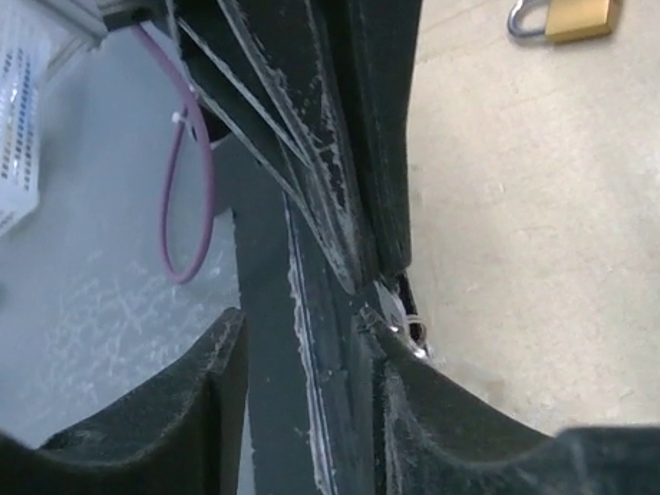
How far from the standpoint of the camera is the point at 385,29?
124 mm

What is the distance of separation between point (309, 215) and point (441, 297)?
0.556ft

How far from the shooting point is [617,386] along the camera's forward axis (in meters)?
0.246

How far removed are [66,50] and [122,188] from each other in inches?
12.99

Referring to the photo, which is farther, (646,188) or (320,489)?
(320,489)

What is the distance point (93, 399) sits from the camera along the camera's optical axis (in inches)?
18.30

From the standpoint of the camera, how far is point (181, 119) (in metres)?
0.526

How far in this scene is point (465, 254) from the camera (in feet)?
1.024

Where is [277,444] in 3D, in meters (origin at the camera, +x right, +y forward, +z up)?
(-0.028, 0.333, -0.106)

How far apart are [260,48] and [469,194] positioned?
0.735ft

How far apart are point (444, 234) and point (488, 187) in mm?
33

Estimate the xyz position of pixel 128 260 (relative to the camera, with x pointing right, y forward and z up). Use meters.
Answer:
(-0.167, 0.509, -0.011)

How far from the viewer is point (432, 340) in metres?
0.307

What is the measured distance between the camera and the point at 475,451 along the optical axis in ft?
0.219

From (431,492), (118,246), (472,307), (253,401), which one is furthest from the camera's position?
(118,246)

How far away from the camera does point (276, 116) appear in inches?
5.59

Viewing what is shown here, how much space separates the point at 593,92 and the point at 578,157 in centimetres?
3.4

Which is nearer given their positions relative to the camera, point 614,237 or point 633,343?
point 633,343

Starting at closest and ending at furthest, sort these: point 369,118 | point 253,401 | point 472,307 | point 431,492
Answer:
point 431,492, point 369,118, point 472,307, point 253,401

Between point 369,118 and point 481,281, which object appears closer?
point 369,118

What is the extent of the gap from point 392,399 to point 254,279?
0.309 metres

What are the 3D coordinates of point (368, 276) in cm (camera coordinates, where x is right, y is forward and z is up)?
(0.9, 15.1, -0.7)

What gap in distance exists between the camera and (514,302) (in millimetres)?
286
